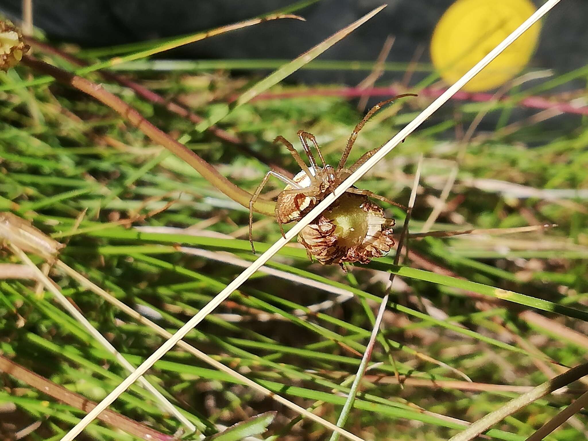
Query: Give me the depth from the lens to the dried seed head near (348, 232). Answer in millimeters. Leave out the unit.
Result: 67
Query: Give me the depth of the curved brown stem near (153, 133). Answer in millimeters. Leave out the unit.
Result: 76
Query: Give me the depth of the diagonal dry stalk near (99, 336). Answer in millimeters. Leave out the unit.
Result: 89
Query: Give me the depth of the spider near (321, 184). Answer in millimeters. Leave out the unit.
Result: 71
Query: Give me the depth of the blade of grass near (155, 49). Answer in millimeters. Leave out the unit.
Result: 86
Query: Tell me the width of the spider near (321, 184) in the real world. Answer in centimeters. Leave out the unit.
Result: 1.7
